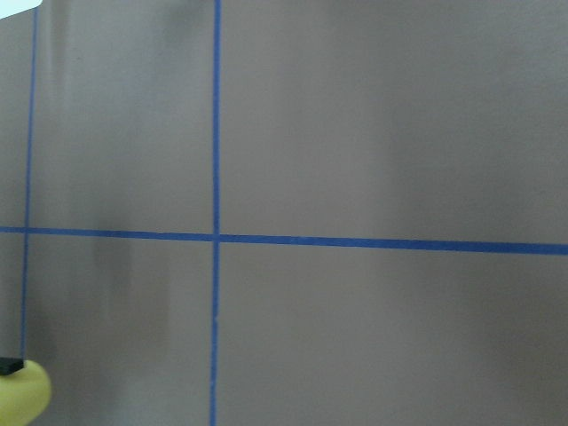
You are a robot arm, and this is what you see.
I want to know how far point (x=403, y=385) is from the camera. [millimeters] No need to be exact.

approximately 418mm

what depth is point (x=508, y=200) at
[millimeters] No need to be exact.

approximately 385mm

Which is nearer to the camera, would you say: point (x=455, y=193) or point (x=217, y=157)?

point (x=455, y=193)

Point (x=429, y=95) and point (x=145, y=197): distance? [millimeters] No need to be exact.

approximately 397mm

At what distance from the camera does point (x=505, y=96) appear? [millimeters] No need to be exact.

approximately 391mm

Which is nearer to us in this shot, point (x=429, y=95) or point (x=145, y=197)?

point (x=429, y=95)

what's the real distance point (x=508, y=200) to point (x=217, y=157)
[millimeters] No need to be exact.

approximately 338mm

